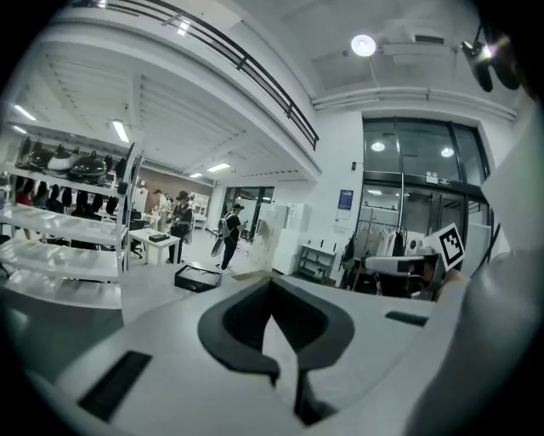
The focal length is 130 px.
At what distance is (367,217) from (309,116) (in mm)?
3175

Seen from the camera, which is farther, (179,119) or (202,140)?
(202,140)

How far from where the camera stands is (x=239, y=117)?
1.396 meters

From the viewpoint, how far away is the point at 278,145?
75.68 inches

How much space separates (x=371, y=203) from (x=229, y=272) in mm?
3756

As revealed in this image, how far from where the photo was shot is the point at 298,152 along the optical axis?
92.26 inches

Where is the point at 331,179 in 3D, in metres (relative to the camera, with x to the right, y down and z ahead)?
(1.509, -0.917, 3.005)

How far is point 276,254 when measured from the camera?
10.242ft

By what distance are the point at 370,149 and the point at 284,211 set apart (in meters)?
2.881

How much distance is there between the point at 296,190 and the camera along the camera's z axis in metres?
3.626

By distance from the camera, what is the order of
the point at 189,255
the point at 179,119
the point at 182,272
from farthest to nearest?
the point at 189,255 → the point at 179,119 → the point at 182,272

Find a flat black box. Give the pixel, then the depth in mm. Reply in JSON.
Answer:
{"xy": [196, 277], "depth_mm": 638}

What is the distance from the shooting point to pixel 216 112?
164.3 centimetres

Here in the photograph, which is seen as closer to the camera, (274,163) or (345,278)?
(345,278)

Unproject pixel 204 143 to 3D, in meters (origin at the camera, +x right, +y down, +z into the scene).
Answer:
(-1.637, -1.770, 2.705)

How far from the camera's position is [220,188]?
6.089 meters

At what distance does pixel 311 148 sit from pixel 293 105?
1.082m

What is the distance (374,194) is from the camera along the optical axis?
258.2cm
